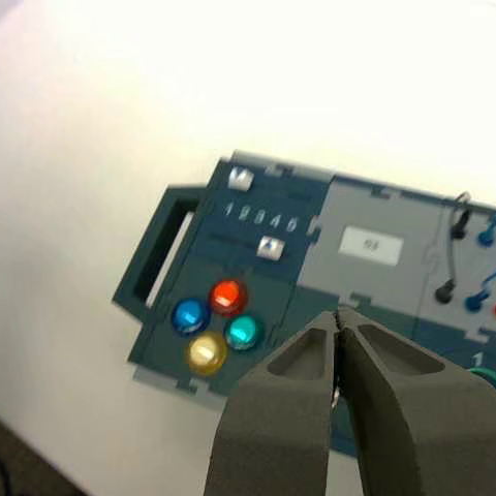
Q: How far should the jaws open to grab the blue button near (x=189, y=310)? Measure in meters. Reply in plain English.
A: The physical width of the blue button near (x=189, y=310) comes out to 0.029 meters.
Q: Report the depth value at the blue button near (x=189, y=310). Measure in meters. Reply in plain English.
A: The blue button near (x=189, y=310) sits 0.349 meters from the camera.
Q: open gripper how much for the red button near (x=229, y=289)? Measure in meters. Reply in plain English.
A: The span of the red button near (x=229, y=289) from edge to edge is 0.029 meters.
